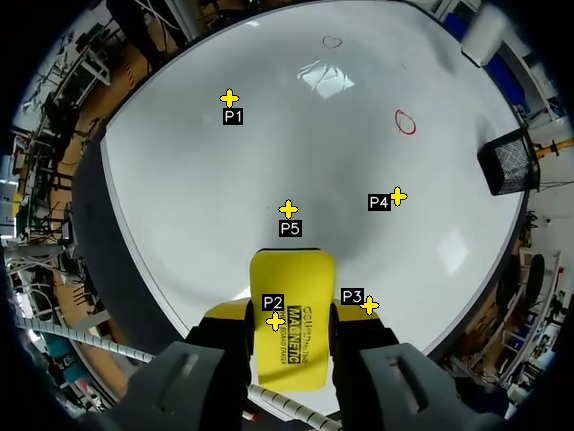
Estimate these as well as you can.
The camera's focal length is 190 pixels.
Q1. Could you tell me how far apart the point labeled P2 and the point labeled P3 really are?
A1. 11.8 cm

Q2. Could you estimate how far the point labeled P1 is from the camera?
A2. 17.4 cm

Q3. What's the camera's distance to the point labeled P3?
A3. 16.4 cm

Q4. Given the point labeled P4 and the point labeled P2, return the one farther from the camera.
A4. the point labeled P4

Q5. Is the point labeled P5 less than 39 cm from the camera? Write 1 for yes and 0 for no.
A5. 1

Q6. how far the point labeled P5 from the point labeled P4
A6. 10.9 cm

